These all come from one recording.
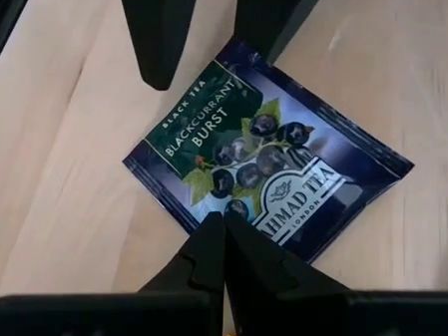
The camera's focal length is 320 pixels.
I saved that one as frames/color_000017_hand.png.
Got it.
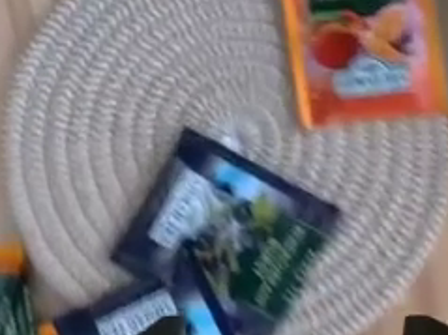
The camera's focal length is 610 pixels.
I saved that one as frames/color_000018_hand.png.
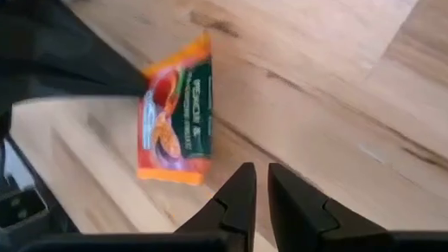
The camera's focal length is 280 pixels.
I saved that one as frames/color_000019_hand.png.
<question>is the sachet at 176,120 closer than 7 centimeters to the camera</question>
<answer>Nope.</answer>
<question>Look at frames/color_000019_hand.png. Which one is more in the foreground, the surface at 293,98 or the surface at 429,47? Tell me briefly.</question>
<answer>The surface at 429,47, it seems.</answer>
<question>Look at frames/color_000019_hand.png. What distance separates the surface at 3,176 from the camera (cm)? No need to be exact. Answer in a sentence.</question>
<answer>It's 34 centimeters away.</answer>
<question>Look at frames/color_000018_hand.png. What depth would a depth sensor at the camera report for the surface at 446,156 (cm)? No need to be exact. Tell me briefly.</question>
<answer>26 centimeters or so.</answer>
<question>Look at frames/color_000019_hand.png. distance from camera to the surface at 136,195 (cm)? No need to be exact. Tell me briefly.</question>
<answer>About 21 centimeters.</answer>
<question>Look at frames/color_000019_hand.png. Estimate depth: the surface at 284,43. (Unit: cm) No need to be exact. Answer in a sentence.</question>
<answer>The surface at 284,43 sits about 11 centimeters away.</answer>
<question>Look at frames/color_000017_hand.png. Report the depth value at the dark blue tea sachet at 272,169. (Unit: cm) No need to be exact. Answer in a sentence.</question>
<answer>I'd say 11 centimeters.</answer>
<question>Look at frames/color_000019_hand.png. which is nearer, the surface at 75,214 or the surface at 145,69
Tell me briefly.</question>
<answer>The surface at 145,69.</answer>
